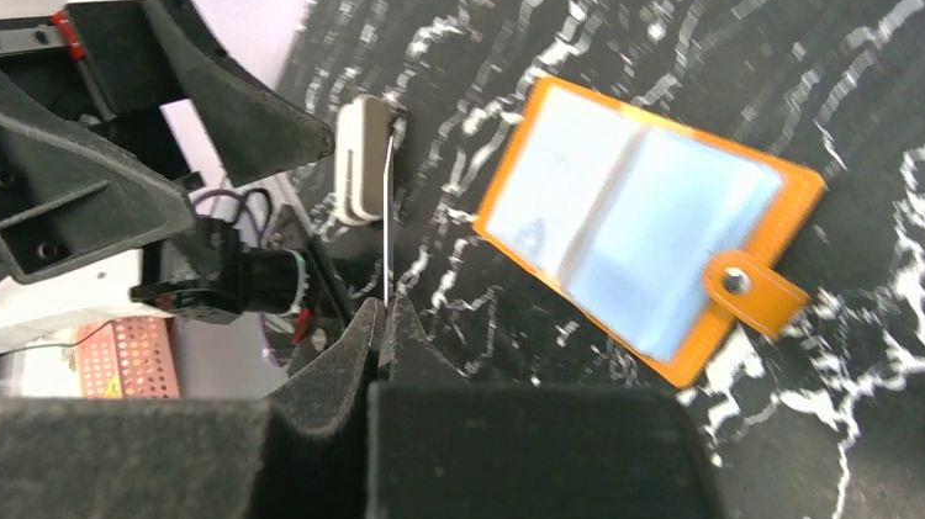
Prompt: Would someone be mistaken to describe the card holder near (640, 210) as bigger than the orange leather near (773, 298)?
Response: No.

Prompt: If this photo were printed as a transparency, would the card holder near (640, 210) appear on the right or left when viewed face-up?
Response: Right.

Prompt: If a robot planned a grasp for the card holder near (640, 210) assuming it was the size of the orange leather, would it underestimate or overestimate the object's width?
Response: Underestimate.

